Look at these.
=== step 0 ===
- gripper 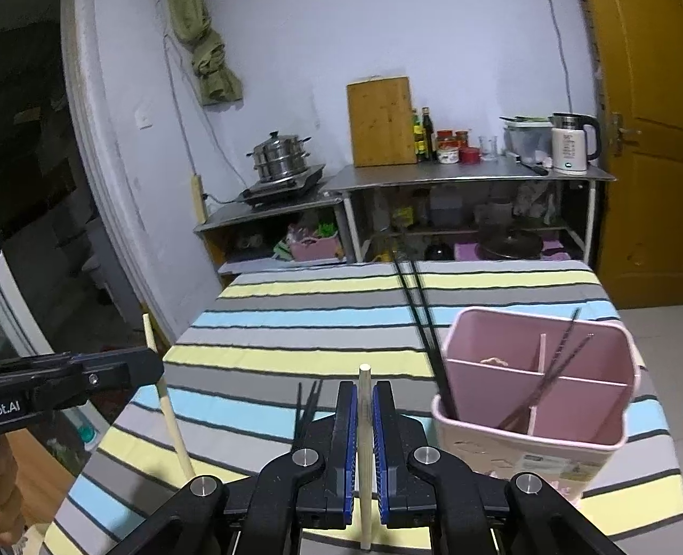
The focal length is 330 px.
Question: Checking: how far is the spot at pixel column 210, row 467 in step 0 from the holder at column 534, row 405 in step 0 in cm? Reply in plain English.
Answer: The actual distance between the spot at pixel column 210, row 467 in step 0 and the holder at column 534, row 405 in step 0 is close to 34.5 centimetres.

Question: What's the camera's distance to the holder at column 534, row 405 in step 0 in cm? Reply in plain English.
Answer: By my estimate, the holder at column 534, row 405 in step 0 is 19.5 centimetres from the camera.

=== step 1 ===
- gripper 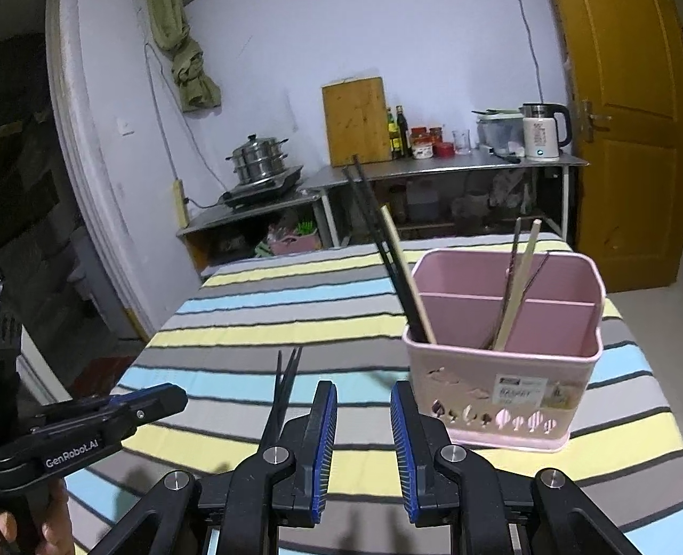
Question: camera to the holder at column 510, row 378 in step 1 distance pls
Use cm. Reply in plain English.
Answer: The range from the camera to the holder at column 510, row 378 in step 1 is 19.6 centimetres.

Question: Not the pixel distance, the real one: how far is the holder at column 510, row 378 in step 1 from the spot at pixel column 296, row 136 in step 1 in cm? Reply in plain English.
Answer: The vector from the holder at column 510, row 378 in step 1 to the spot at pixel column 296, row 136 in step 1 has a length of 169.6 centimetres.

